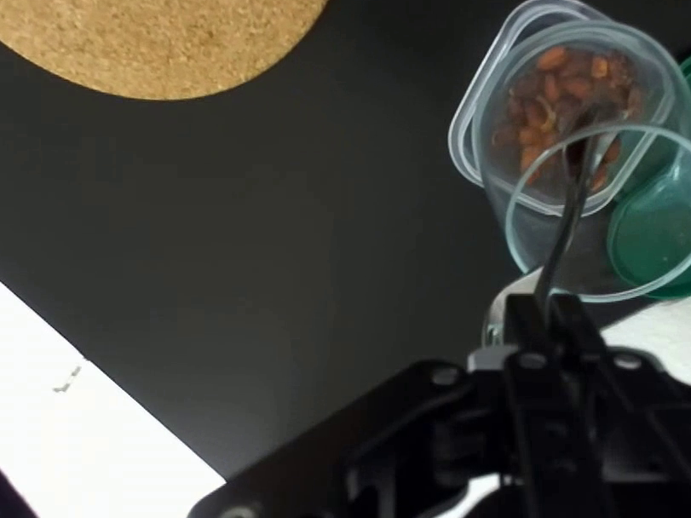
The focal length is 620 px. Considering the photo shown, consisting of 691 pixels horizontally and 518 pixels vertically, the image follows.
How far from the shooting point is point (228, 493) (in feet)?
0.302

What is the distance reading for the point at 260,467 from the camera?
0.319 feet

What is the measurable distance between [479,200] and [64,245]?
22.1cm

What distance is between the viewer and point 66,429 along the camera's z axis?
41.9 cm

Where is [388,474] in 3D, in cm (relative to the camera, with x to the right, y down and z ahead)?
(0.7, 3.6, 10.2)

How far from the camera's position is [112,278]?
1.184 feet

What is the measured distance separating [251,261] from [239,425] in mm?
124

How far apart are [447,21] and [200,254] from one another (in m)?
0.177

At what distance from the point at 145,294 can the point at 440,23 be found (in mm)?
216

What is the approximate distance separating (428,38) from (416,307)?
5.93 inches

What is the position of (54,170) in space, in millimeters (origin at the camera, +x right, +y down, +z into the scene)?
(-142, -43, 331)

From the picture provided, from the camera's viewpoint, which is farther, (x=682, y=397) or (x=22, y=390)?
(x=22, y=390)

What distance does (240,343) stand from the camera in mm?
381

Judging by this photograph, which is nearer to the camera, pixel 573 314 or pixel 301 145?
pixel 573 314

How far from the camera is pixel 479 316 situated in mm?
367

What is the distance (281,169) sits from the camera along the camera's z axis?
1.067 ft

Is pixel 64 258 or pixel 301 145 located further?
pixel 64 258

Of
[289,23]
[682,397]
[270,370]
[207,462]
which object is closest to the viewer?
[682,397]

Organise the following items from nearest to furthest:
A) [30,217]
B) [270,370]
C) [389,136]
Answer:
[389,136] < [30,217] < [270,370]

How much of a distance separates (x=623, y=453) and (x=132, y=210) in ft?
0.949

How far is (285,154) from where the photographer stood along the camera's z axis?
12.64 inches

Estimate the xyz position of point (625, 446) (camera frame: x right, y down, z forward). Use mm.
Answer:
(49, 33, 104)

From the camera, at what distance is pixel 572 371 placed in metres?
0.134
